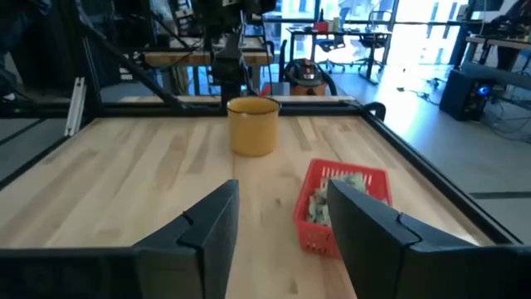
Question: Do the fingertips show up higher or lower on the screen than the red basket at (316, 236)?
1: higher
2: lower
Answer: 1

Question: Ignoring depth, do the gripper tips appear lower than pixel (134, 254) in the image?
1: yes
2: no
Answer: 2

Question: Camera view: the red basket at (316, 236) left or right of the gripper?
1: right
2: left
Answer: 1

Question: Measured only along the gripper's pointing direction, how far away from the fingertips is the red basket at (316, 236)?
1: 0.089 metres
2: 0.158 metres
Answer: 2

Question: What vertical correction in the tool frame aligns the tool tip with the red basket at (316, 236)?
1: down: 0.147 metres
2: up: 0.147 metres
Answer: 1

